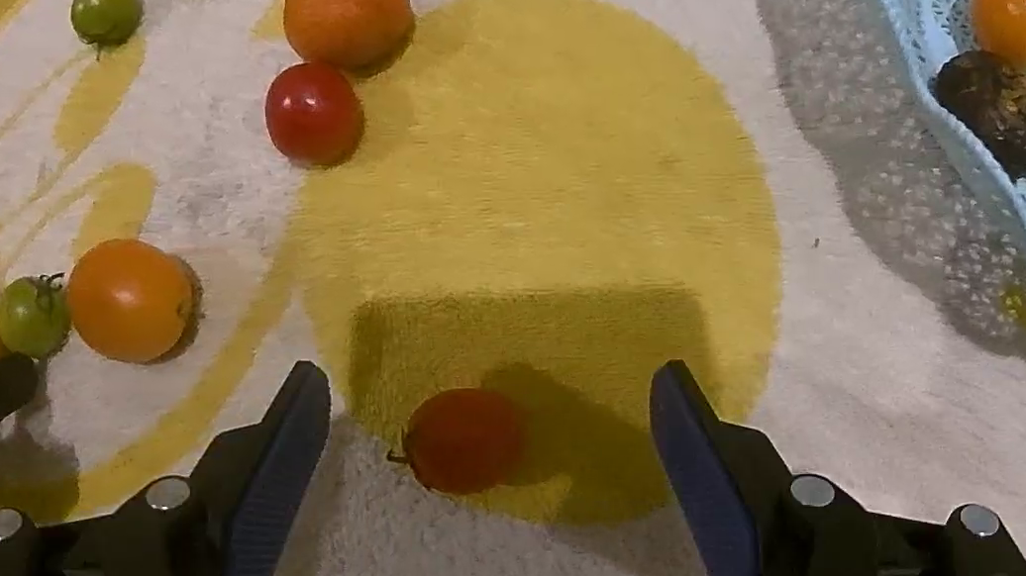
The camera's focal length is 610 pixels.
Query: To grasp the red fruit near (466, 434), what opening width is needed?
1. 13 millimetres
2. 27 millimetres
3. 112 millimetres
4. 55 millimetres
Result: 2.
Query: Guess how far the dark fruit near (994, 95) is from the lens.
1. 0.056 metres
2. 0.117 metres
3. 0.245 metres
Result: 2.
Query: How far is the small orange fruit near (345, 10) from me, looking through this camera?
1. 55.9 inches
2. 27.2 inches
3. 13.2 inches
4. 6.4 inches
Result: 4.
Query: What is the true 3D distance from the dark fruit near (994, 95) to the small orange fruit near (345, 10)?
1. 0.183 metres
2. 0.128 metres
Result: 1.
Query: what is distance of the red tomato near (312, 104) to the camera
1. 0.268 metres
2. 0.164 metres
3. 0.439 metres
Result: 2.
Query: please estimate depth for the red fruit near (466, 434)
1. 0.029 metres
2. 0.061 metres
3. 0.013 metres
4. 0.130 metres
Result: 4.
